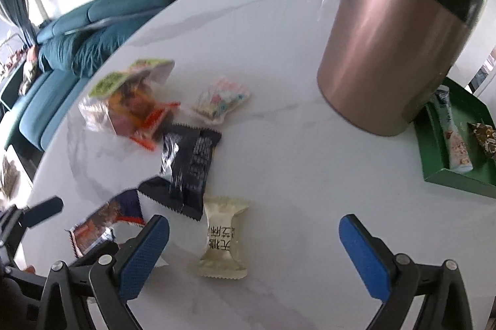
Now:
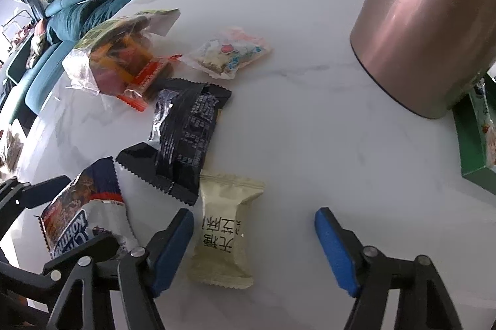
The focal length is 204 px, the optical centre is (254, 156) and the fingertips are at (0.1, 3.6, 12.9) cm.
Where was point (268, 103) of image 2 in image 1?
[250, 140]
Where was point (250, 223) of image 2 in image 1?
[242, 230]
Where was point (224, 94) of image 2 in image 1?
[216, 136]
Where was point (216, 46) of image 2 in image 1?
[207, 96]
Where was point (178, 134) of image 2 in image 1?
[185, 169]
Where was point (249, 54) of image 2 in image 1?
[233, 101]
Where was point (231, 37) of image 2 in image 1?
[218, 87]
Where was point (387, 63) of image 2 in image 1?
[346, 96]
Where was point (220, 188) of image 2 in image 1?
[218, 206]
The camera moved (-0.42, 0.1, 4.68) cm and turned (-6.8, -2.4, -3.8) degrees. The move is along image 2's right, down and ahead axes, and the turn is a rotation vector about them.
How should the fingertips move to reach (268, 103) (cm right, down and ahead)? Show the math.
In image 1: (250, 140)
Lens distortion: too large to triangulate
Depth by eye ~ 14.6 cm
Right of the camera ~ 1.0 cm
Down from the camera ~ -4.0 cm
Offset = (right, down, depth) - fingertips = (1.0, -4.0, 14.6) - (0.1, 3.6, 12.9) = (0.9, -7.6, 1.7) cm
Between the fingers? no
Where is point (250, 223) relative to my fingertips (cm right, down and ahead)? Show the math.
In image 1: (242, 230)
Lens distortion: too large to triangulate
Depth by eye ~ 11.9 cm
Right of the camera = (x - centre x) * depth / focal length = (250 - 254) * 11.9 / 204 = -0.2 cm
Down from the camera = (y - centre y) * depth / focal length = (223 - 156) * 11.9 / 204 = 3.9 cm
Offset = (right, down, depth) - fingertips = (-0.2, 3.9, 11.9) - (0.1, 3.6, 12.9) = (-0.3, 0.3, -1.0) cm
Between the fingers? yes
